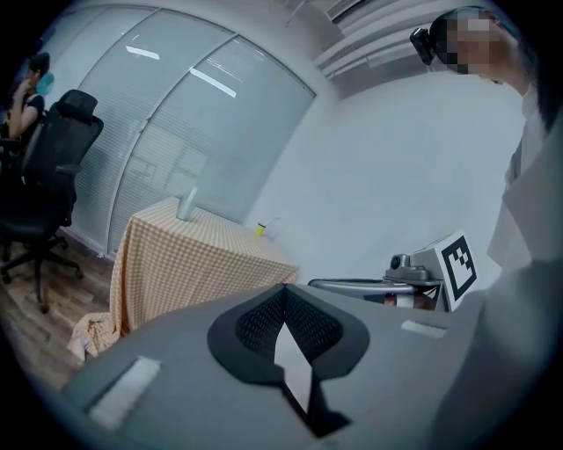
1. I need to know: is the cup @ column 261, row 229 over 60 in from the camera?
No.
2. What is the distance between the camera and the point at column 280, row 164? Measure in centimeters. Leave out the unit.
113.1
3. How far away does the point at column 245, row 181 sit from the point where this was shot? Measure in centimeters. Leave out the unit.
105.9
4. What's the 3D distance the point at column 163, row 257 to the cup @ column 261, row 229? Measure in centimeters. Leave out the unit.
71.4
